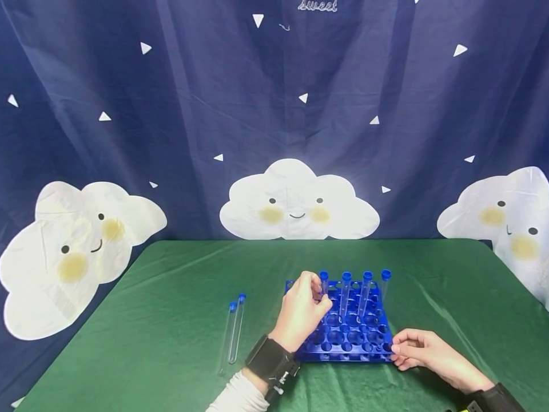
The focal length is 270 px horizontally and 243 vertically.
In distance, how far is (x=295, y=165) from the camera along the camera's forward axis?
0.688m

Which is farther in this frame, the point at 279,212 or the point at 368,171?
the point at 279,212

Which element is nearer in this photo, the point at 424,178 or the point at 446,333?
the point at 446,333

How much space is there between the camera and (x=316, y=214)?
0.762 metres

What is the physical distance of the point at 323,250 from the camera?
764mm

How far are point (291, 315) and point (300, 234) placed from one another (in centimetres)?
39.8

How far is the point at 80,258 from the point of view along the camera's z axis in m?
0.643

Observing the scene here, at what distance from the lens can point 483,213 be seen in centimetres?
69.0

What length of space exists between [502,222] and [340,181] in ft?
1.536

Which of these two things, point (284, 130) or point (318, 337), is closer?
point (318, 337)

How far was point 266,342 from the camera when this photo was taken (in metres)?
0.412

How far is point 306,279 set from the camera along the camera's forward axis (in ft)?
1.508

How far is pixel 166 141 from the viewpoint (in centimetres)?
68.6

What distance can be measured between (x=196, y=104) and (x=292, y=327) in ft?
1.782

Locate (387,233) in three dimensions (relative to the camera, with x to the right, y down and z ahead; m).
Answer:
(0.337, 0.091, 0.767)

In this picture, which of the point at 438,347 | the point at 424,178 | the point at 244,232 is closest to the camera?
the point at 438,347

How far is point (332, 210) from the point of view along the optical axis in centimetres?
74.7

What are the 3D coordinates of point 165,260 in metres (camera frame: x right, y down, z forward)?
(-0.298, 0.168, 0.785)

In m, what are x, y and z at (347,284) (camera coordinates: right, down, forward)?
(0.130, 0.155, 0.466)

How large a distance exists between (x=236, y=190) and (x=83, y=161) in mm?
358

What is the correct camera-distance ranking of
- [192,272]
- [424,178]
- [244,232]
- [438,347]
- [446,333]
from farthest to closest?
[244,232]
[192,272]
[424,178]
[446,333]
[438,347]

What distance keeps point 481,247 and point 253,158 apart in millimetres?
687

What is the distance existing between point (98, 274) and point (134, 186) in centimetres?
25.8
